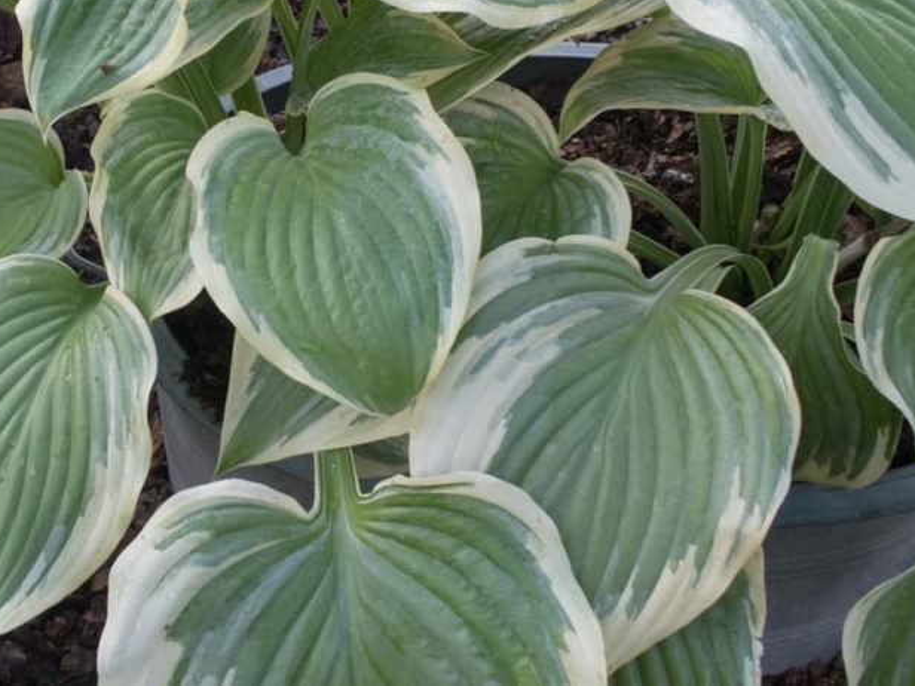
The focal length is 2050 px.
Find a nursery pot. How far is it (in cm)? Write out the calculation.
Location: (792, 554)
Opposite edges: (159, 322), (908, 566)
Size in the image = sqrt((908 - 159)^2 + (566 - 322)^2) = 788 px
Physical size ≈ 28.4 cm
Depth = focal length * physical size / size in the image = 2050 * 28.4 / 788 = 73.9 cm
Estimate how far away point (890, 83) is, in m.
0.58
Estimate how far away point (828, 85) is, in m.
0.57
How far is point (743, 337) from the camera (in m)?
0.61
